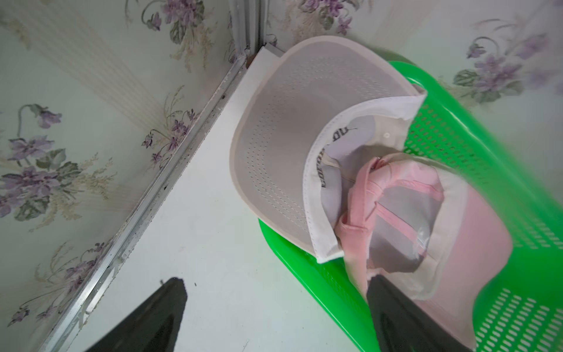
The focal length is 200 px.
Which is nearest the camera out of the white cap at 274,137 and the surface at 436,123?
Pretty sure it's the white cap at 274,137.
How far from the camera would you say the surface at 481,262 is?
It's about 278 millimetres away.
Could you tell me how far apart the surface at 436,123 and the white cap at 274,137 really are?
Around 216 millimetres, point to point.
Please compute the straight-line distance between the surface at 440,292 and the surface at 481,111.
The distance is about 240 millimetres.
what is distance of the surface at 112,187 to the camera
Its depth is about 257 millimetres.
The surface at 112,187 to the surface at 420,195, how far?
It comes to 418 millimetres.
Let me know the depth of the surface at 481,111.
277 millimetres.
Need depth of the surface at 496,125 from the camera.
Roughly 282 millimetres.
